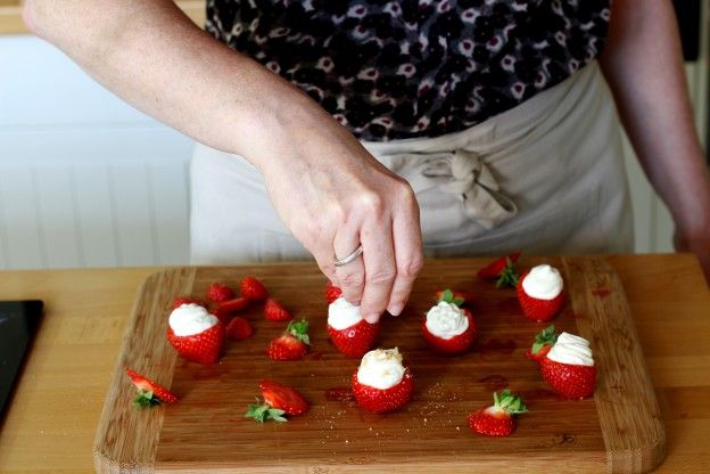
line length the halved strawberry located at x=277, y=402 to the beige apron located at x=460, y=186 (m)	0.31
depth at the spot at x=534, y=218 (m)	1.49
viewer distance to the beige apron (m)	1.41
